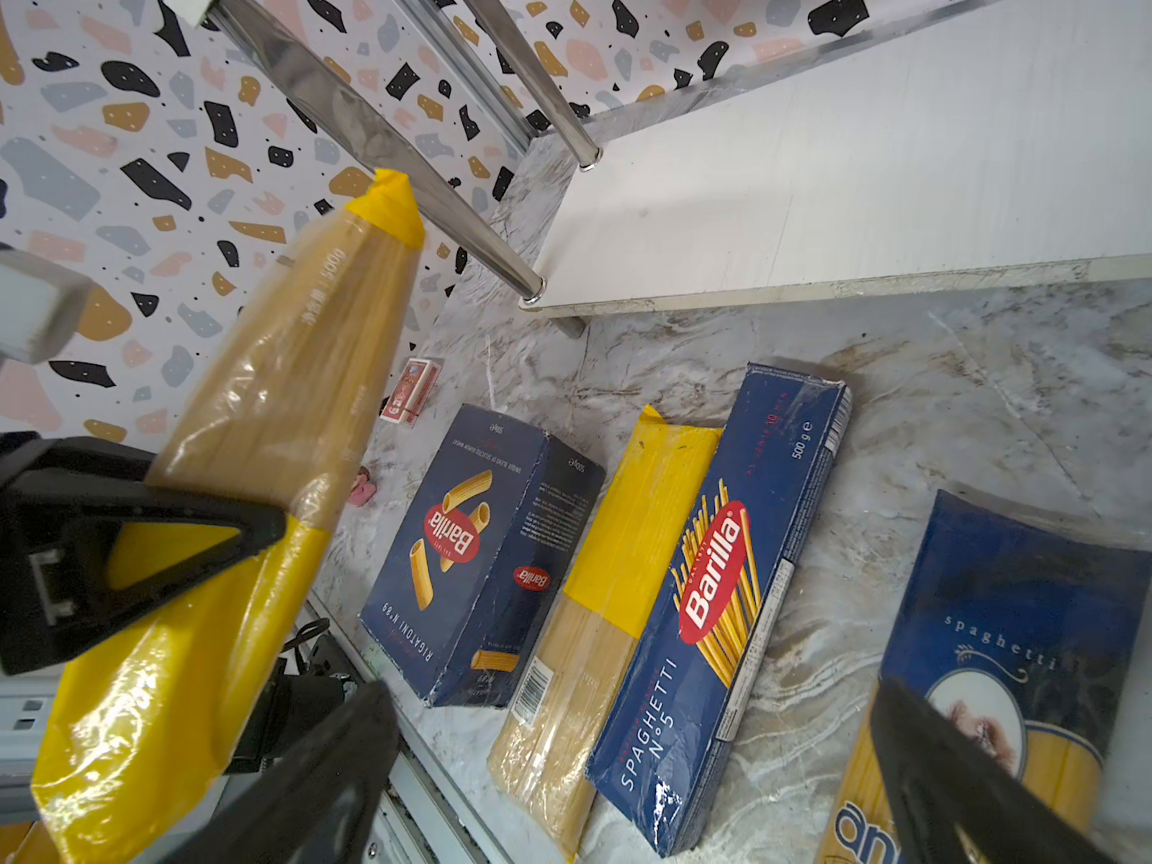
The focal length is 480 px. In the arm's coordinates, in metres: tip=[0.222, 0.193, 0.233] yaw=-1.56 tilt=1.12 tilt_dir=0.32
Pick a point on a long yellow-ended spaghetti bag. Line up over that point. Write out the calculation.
Long yellow-ended spaghetti bag: pixel (290, 360)
Going straight down, the gripper lands at: (864, 742)
Offset right in the image ~ -0.149 m
Offset up in the image ~ 0.123 m
Image right, in the arm's axes = (cos(yaw), sin(yaw)) = (cos(-1.56), sin(-1.56)) = (0.011, -1.000)
Image up, in the arm's axes = (-sin(yaw), cos(yaw)) = (1.000, 0.011)
Move = offset right * image right + offset up * image up = -0.149 * (0.011, -1.000) + 0.123 * (1.000, 0.011) = (0.121, 0.150) m
Goal = tip + move = (0.222, 0.193) + (0.121, 0.150) = (0.343, 0.343) m
Length of the move = sqrt(0.121**2 + 0.150**2) = 0.193 m
Lined up to begin with (within 0.02 m)? 0.193 >= 0.02, so no
